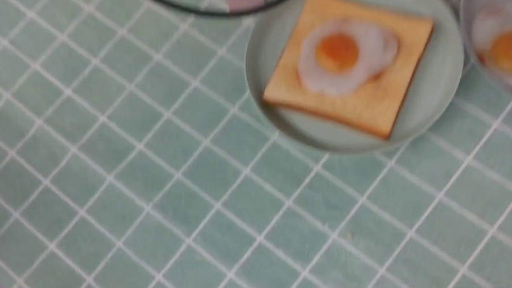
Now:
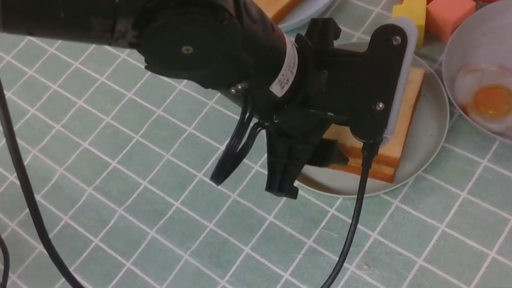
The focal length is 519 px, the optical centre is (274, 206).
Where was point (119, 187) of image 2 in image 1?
[74, 120]
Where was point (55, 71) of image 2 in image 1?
out of view
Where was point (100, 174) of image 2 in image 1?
[52, 103]
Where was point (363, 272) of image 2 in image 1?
[347, 241]
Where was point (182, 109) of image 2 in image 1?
[150, 31]
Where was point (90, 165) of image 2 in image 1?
[41, 91]
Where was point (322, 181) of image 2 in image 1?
[308, 132]
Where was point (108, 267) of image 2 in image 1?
[58, 213]
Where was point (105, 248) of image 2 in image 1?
[56, 191]
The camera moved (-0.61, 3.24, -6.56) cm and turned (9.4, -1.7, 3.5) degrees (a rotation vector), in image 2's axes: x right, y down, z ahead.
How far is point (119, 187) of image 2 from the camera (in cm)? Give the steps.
In image 1: (74, 120)
Lens distortion: small
Without the rotation = (74, 120) rotated by (-9.4, 1.7, -3.5) degrees = (92, 218)
Parallax in y = 218 - 187 = 31 px
Pixels from centre = 218 - 206 = 12 px
Depth = (focal length · move down - pixels from centre · move ahead) / parallax = (519 · 3.24 - 12 · (-6.56)) / 31 = (1681.56 - (-78.72)) / 31 = 1760.28 / 31 = 56.8 cm
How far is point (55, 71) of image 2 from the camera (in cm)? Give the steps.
In image 1: out of view, so can't triangulate
Depth ≈ 66.2 cm
